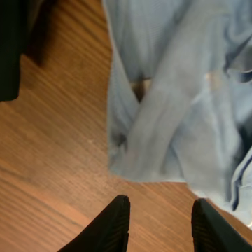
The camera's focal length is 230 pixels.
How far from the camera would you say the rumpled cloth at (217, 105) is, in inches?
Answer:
6.3 in
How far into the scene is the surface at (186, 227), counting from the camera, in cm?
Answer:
20.8 cm
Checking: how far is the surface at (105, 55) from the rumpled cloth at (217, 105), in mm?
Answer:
94 mm
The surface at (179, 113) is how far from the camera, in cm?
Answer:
16.2 cm
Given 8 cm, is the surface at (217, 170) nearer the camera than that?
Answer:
no
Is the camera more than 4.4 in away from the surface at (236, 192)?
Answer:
yes
